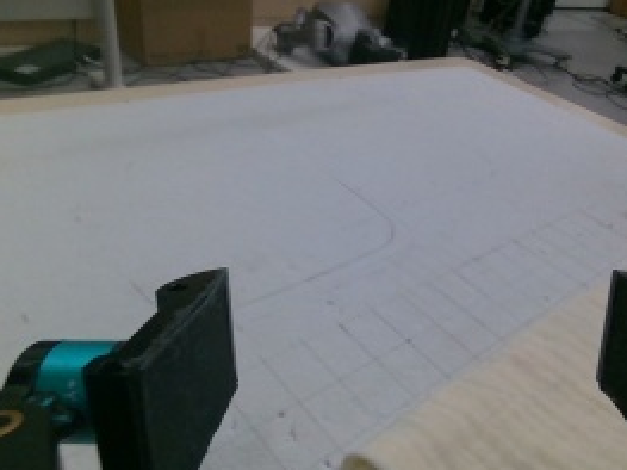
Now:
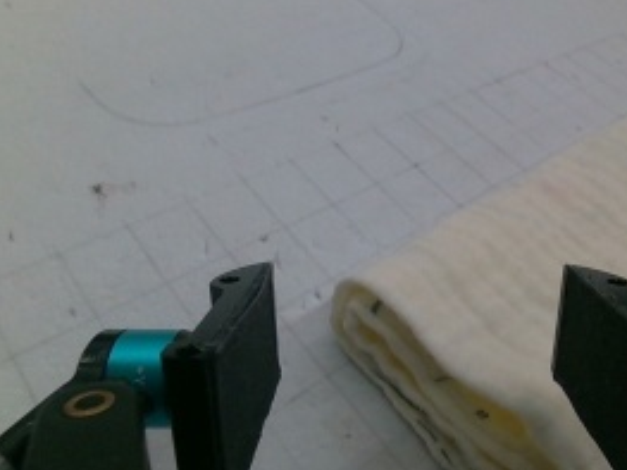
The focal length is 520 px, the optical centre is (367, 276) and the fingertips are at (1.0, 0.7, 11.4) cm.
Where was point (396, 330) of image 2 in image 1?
out of view
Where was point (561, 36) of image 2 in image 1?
[527, 216]
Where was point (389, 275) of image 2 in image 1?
[386, 449]
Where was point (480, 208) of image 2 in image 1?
[461, 382]
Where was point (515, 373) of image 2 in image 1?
out of view
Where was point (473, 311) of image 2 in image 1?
out of view
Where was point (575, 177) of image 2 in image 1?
[542, 349]
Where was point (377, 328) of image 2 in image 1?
out of view
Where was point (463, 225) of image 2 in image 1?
[447, 398]
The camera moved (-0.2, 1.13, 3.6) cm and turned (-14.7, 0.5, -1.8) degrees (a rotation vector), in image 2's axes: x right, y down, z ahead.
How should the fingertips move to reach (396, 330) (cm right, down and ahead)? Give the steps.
In image 1: out of view, so can't triangulate
Depth ≈ 12.3 cm
Right of the camera = (x − centre x) × depth ÷ focal length = (396 − 367) × 12.3 ÷ 520 = 0.7 cm
Down from the camera = (y − centre y) × depth ÷ focal length = (330 − 276) × 12.3 ÷ 520 = 1.3 cm
From the fingertips = (right, down, depth) − fingertips = (0.7, 1.3, 12.3) − (1.0, 0.7, 11.4) = (-0.3, 0.6, 0.9) cm
Is that point where the fingertips would close? maybe
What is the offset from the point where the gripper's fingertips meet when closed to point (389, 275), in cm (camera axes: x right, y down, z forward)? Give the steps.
In image 1: (386, 449)
Lens distortion: small
Corrected for the turn = (386, 449) rotated by (14.7, -0.5, 1.8) degrees = (377, 310)
Shift in y = 310 − 275 = 35 px
Pixels from centre = 310 − 276 = 34 px
Depth = (focal length × move down − pixels from centre × move ahead) ÷ shift = (520 × 1.13 − 34 × 3.6) ÷ 35 = (587.6 − 122.4) ÷ 35 = 465.2 ÷ 35 = 13.3 cm
Right of the camera = (x − centre x) × depth ÷ focal length = (389 − 367) × 13.3 ÷ 520 = 0.6 cm
Down from the camera = (y − centre y) × depth ÷ focal length = (275 − 276) × 13.3 ÷ 520 = 0.0 cm
From the fingertips = (right, down, depth) − fingertips = (0.6, 0.0, 13.3) − (1.0, 0.7, 11.4) = (-0.4, -0.7, 1.9) cm
Is that point where the fingertips would close? no
